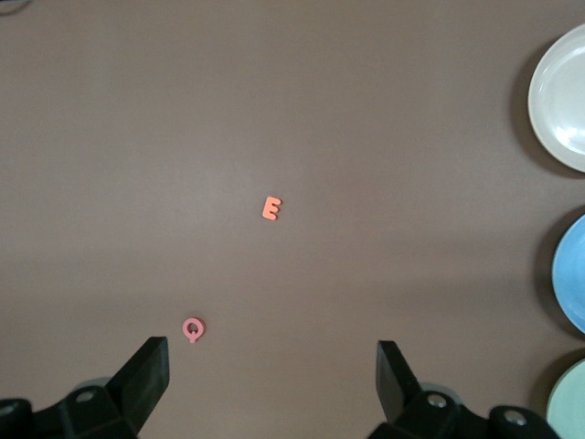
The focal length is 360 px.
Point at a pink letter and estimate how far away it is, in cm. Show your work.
Pixel: (193, 329)
Edge pixels: (185, 336), (201, 320)
Size in the image = √((201 − 185)² + (336 − 320)²) = 23 px
Physical size ≈ 3.6 cm
Depth = focal length × physical size / size in the image = 360 × 3.6 / 23 = 56.3 cm
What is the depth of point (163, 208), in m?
0.549
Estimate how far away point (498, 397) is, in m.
0.500
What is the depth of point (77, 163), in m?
0.563
